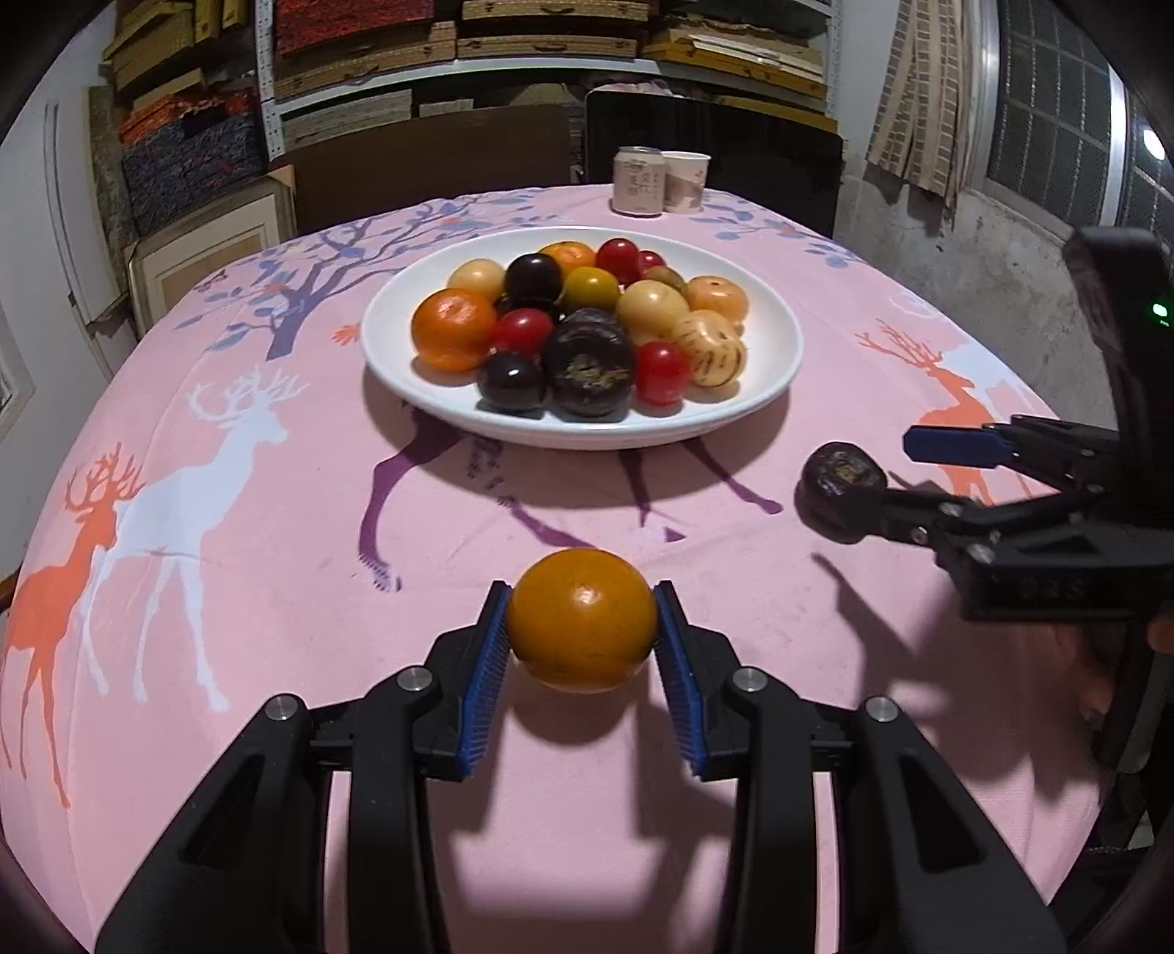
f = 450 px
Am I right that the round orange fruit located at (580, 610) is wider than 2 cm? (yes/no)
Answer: yes
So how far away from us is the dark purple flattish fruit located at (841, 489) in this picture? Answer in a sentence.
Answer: I'd estimate 16.7 cm.
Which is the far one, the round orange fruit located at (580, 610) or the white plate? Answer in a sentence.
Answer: The white plate is further away.
